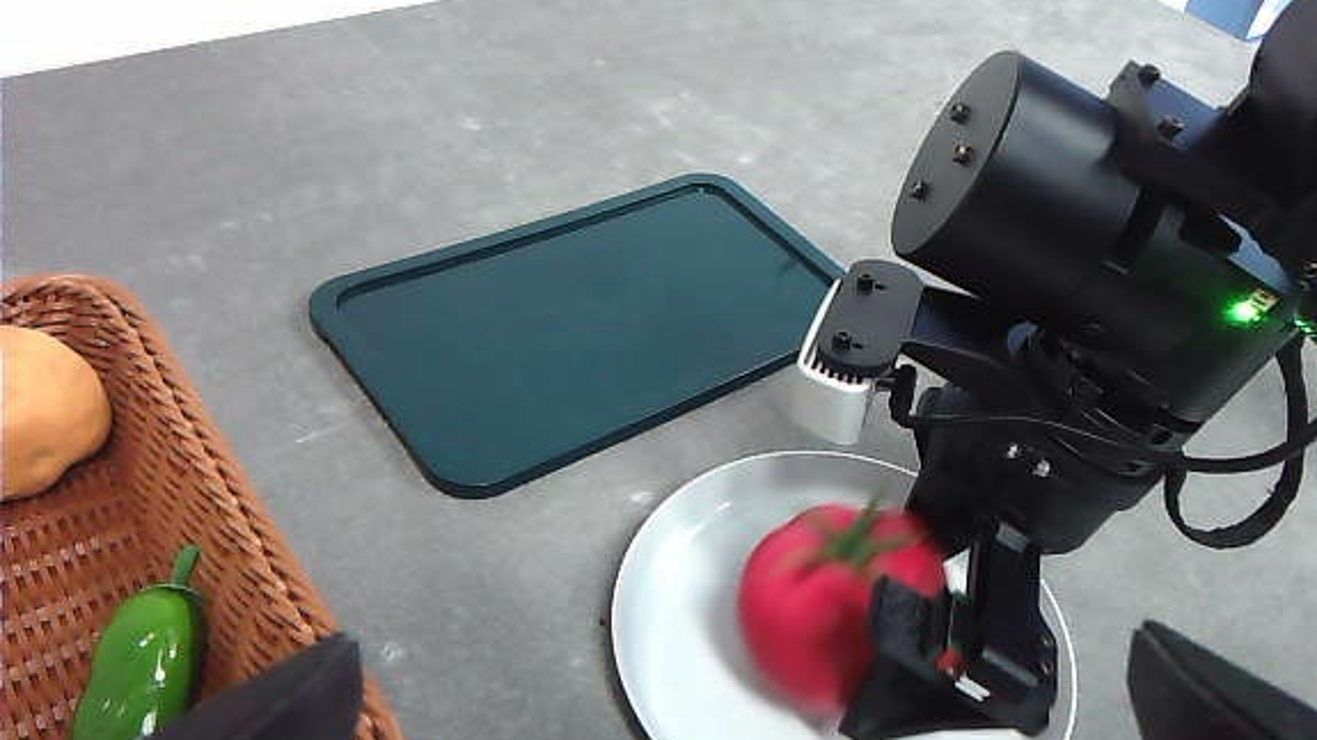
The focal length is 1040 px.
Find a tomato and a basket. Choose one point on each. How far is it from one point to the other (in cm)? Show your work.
Tomato: pixel (811, 571), depth ≈ 39.0 cm
Basket: pixel (88, 541), depth ≈ 40.5 cm
Gap across the image ≈ 28.0 cm
Depth gap = 40.5 − 39.0 = 1.5 cm
Total distance = √(gap across the image² + depth gap²) = √(28.0² + 1.5²) = 28.0 cm
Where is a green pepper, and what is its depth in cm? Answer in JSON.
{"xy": [150, 651], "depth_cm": 34.1}
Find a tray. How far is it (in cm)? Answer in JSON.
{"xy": [521, 349], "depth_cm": 53.0}
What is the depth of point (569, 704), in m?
0.398
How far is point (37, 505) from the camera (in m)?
0.411
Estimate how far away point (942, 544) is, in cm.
39.8
